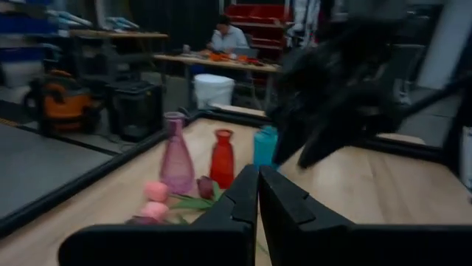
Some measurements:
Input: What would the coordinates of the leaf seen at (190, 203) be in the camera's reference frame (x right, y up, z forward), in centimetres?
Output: (-8.2, -11.8, 41.4)
